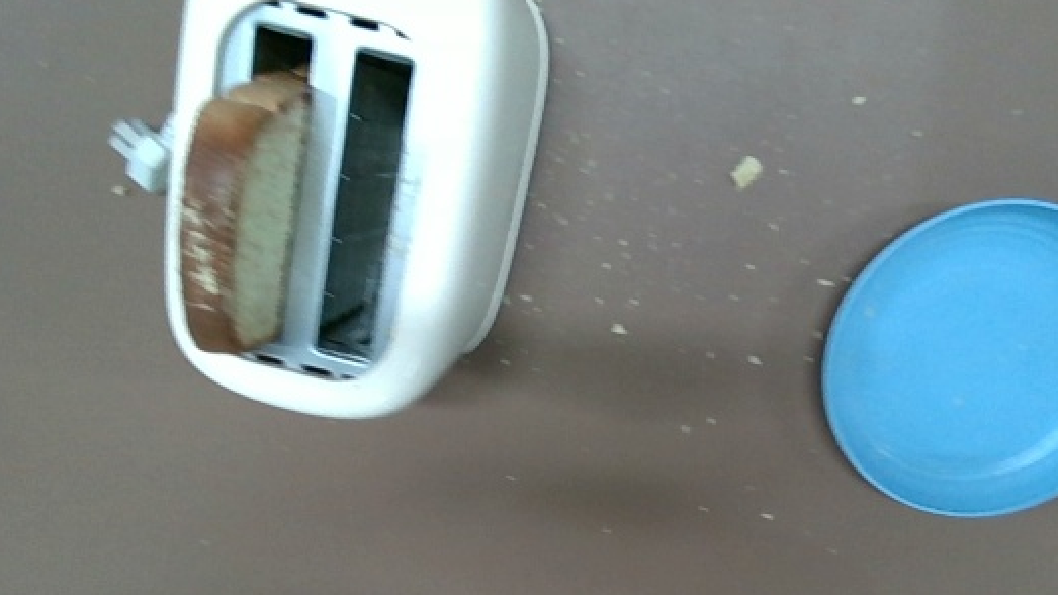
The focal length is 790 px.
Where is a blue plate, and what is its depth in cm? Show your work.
Pixel: (992, 357)
Edge pixels: (992, 203), (992, 515)
Apparent size = 515 - 203 = 312 px
True size ~ 19.8 cm
Distance = focal length * true size / apparent size = 790 * 19.8 / 312 = 50.1 cm
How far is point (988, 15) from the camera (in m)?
0.44
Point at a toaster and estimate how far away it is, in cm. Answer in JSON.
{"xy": [417, 43], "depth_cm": 30.8}
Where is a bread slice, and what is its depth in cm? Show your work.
Pixel: (245, 158)
Edge pixels: (221, 350), (255, 79)
Apparent size = sqrt((255 - 221)**2 + (350 - 79)**2) = 273 px
True size ~ 10.3 cm
Distance = focal length * true size / apparent size = 790 * 10.3 / 273 = 29.8 cm
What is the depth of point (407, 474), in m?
0.54
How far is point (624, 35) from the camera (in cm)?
45.0
